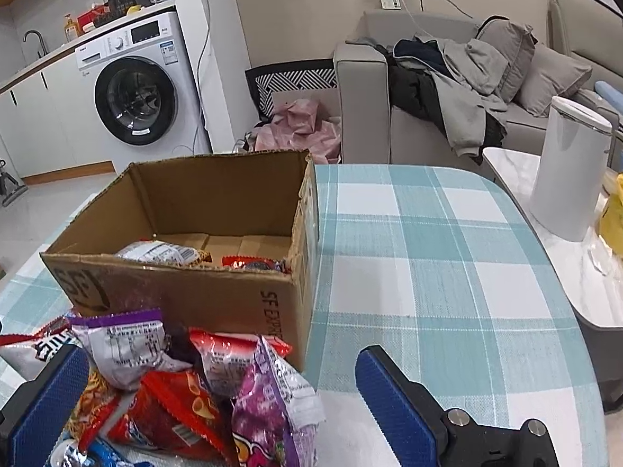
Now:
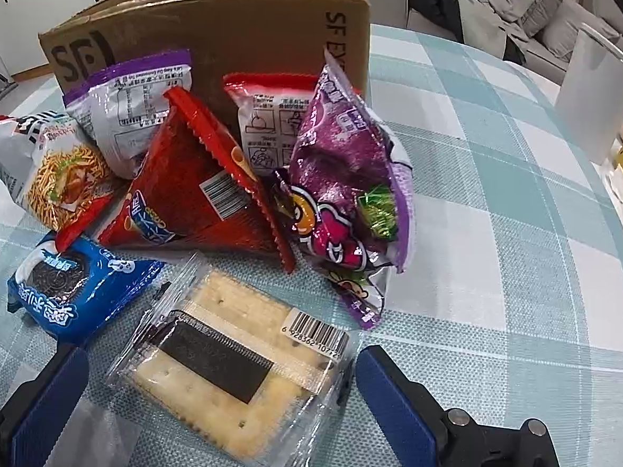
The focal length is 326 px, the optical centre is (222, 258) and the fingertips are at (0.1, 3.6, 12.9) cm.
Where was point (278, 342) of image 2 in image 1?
out of view
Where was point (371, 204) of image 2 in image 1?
[281, 450]
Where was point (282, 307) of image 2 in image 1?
out of view
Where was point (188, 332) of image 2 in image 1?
out of view
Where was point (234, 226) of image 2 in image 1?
[198, 449]
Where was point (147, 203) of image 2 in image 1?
[139, 429]
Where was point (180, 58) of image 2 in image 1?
[154, 316]
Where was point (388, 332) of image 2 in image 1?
out of view
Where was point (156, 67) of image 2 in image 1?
[137, 322]
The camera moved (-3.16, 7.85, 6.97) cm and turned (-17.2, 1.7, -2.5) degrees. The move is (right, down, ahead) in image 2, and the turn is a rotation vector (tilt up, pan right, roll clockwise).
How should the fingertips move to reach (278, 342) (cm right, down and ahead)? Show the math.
Match in image 1: out of view, so can't triangulate
Estimated depth ≈ 12.2 cm
Right of the camera = (x − centre x) × depth / focal length = (278 − 222) × 12.2 / 326 = 2.1 cm
Down from the camera = (y − centre y) × depth / focal length = (342 − 258) × 12.2 / 326 = 3.1 cm
Offset = (right, down, depth) − fingertips = (2.1, 3.1, 12.2) − (0.1, 3.6, 12.9) = (2.0, -0.5, -0.7) cm
Would closing now pinch that exact spot? maybe
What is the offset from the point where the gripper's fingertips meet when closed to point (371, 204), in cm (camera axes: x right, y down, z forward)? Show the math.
Match in image 1: (281, 450)
Lens distortion: too large to triangulate
Estimated depth ≈ 11.3 cm
Right of the camera ≈ 5.7 cm
Down from the camera ≈ -2.0 cm
Offset = (right, down, depth) − fingertips = (5.7, -2.0, 11.3) − (0.1, 3.6, 12.9) = (5.6, -5.6, -1.6) cm
Would closing now pinch that exact spot? no
